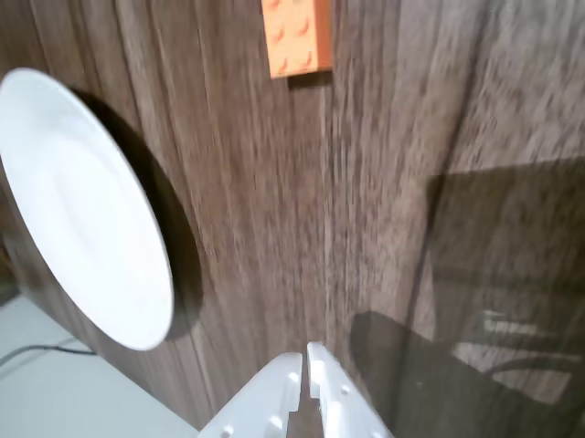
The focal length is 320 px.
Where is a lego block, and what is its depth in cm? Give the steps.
Pixel: (297, 29)
Edges: (266, 38), (329, 36)
Size in the image = sqrt((329 - 266)**2 + (38 - 36)**2) = 63 px
Actual size ~ 1.9 cm
Distance from the camera = focal length * actual size / size in the image = 320 * 1.9 / 63 = 9.7 cm
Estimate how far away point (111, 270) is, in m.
0.253
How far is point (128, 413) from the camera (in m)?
0.368
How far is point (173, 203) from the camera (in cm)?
18.3
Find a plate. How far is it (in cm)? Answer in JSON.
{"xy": [82, 203], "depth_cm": 24.1}
